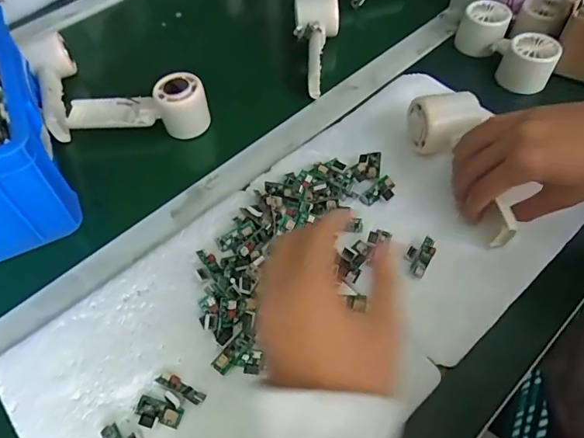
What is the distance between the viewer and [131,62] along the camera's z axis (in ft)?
2.95

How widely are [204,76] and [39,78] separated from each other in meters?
0.46

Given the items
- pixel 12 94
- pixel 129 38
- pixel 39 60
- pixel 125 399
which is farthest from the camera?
pixel 129 38

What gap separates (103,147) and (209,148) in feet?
0.42

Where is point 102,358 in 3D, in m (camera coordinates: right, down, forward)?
(-0.155, 0.114, 0.347)

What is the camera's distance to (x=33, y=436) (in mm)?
312

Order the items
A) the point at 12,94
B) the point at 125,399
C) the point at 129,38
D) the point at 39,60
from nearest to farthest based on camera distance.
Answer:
the point at 125,399
the point at 12,94
the point at 39,60
the point at 129,38

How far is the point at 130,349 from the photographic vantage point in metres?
0.35

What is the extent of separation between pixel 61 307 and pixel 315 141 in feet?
0.99

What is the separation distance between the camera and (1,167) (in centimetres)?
34.7

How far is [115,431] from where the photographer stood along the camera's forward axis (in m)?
0.31

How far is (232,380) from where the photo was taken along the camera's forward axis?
1.080 ft

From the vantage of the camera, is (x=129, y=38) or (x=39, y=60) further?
(x=129, y=38)

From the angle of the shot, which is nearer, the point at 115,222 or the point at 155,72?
the point at 115,222

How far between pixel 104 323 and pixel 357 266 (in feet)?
0.73

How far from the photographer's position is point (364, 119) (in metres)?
0.50

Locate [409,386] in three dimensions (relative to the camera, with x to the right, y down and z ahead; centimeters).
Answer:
(9.1, 13.1, 34.8)

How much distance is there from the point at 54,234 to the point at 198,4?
621 millimetres

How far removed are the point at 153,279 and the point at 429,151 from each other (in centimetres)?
29.5

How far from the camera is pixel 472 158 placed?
0.39 meters

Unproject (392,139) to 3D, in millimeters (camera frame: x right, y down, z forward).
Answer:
(107, -86, 478)

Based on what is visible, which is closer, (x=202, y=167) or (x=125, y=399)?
(x=125, y=399)

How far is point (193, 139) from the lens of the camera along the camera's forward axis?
517 millimetres
